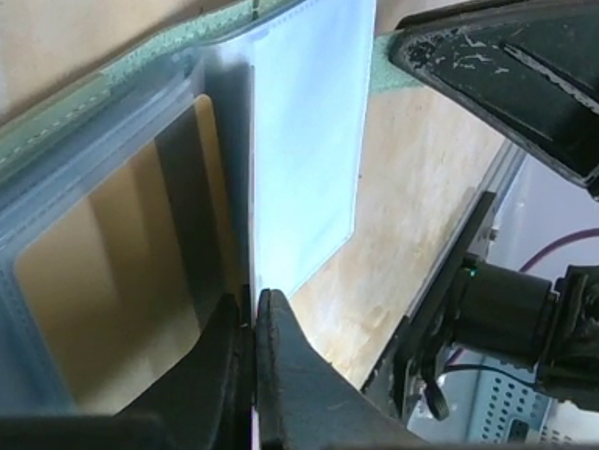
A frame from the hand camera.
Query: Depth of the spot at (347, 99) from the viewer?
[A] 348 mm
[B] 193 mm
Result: B
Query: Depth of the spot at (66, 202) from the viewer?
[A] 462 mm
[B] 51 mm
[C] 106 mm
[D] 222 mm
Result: C
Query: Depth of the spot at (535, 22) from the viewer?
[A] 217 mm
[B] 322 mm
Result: A
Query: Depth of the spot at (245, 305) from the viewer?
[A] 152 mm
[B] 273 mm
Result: A
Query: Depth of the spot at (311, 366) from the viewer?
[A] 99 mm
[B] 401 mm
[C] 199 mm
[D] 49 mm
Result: A
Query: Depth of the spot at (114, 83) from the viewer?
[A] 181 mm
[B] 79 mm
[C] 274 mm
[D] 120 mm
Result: D
